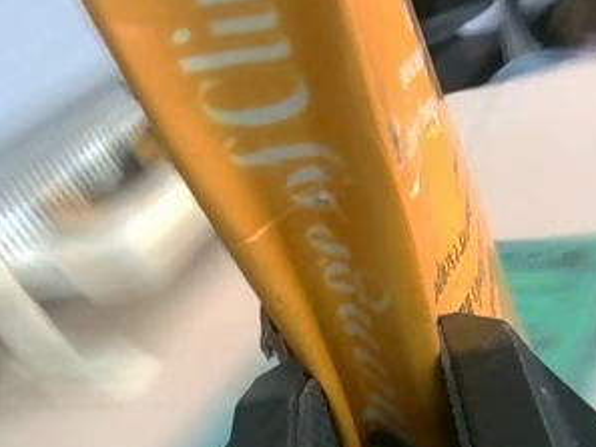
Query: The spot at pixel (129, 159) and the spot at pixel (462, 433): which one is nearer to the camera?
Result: In the comparison between the spot at pixel (129, 159) and the spot at pixel (462, 433), the closer to the camera is the spot at pixel (462, 433).
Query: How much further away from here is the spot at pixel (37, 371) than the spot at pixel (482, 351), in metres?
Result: In this image, the spot at pixel (37, 371) is behind the spot at pixel (482, 351) by roughly 0.400m.
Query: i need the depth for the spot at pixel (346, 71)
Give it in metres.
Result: From where the picture was taken, the spot at pixel (346, 71) is about 0.070m away.
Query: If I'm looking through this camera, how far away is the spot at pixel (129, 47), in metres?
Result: Along the camera's viewing axis, the spot at pixel (129, 47) is 0.071m out.
